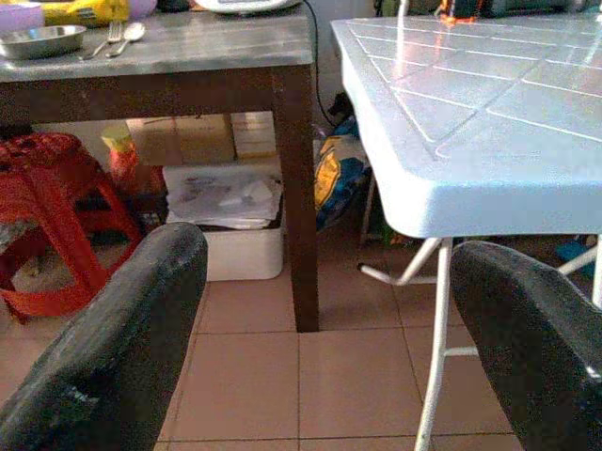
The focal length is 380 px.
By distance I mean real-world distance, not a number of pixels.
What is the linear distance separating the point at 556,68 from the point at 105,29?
34.70 inches

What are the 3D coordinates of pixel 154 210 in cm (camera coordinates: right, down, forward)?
(-52.2, -4.4, 131.2)

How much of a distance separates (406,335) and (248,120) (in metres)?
0.774

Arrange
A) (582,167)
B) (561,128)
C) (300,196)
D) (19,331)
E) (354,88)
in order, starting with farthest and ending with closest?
(19,331)
(300,196)
(354,88)
(561,128)
(582,167)

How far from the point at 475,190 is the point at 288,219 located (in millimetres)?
579

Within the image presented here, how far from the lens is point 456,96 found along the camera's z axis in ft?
1.230

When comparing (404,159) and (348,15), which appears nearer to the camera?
(404,159)

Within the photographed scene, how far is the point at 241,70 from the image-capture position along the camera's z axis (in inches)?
23.75

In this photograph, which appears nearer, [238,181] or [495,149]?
[495,149]

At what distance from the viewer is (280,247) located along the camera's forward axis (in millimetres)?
1144

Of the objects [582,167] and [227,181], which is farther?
[227,181]

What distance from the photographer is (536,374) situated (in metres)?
0.069

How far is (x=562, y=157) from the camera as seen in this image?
259 mm

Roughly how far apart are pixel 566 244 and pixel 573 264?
419mm

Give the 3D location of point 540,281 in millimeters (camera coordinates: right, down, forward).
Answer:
(46, 11, 75)

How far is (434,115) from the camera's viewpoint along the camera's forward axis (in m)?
0.334

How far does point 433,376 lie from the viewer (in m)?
0.782

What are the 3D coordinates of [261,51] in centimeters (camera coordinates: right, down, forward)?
(-6.8, -26.8, 59.0)

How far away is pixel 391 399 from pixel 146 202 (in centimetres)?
97.4

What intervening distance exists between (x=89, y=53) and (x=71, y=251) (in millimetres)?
521

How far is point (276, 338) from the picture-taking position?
3.331 feet

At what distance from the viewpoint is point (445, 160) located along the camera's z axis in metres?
0.262

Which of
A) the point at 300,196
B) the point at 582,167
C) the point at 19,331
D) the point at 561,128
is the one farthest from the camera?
the point at 19,331
